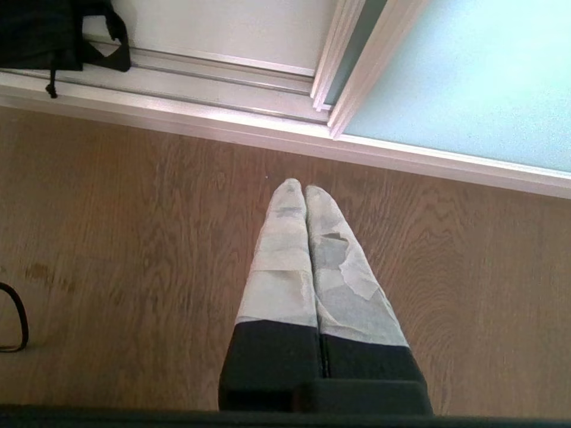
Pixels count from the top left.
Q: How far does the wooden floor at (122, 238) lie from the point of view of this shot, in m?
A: ~0.541 m
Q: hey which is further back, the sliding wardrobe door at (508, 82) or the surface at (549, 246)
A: the surface at (549, 246)
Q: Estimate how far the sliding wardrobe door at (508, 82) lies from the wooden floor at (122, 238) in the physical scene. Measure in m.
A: ~0.502 m
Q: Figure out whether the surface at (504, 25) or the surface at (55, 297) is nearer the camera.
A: the surface at (504, 25)
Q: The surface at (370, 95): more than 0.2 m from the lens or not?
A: yes
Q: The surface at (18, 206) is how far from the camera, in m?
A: ~0.531 m
